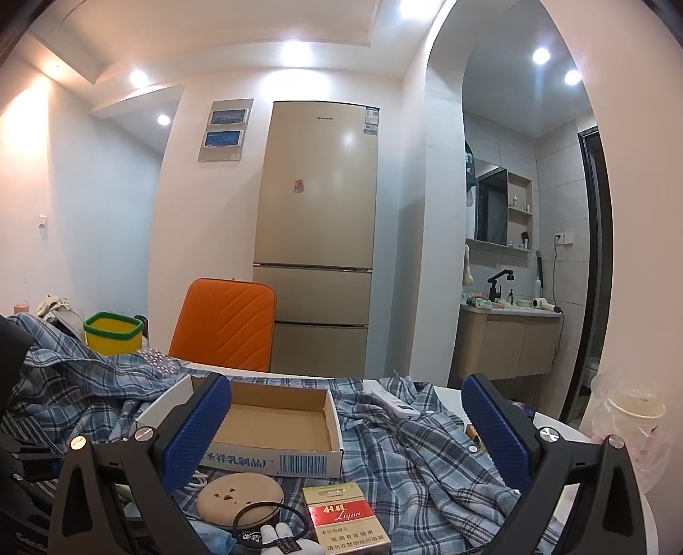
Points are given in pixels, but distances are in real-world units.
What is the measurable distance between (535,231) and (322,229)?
5.717ft

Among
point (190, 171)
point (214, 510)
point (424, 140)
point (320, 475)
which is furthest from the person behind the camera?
point (190, 171)

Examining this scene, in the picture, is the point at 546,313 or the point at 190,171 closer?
the point at 546,313

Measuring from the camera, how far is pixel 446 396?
0.484 meters

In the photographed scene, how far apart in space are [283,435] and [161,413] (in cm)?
17.3

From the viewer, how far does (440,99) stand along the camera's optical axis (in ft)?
4.210

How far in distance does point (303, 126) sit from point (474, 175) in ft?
3.147

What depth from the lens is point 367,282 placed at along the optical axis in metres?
1.212

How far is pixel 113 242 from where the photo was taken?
234.5 centimetres

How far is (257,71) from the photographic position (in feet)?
5.281

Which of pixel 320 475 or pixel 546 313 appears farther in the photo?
pixel 546 313

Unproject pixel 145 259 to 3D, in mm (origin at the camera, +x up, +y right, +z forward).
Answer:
(266, -2490, 2890)

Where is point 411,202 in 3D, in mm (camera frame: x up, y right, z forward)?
(430, 393, 1505)

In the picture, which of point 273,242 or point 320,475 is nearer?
point 320,475

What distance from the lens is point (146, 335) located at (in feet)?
7.468

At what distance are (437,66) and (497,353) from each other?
1698 mm

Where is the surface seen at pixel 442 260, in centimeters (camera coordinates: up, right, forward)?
(8.8, 50.2, 131.3)

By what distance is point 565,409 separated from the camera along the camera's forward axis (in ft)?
4.262

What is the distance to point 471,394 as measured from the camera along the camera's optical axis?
95mm

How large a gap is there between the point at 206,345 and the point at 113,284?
2.763 m

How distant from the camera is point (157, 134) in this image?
7.754ft

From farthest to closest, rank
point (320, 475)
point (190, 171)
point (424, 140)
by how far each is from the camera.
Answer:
point (190, 171), point (424, 140), point (320, 475)

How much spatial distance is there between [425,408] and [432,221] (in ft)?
3.500
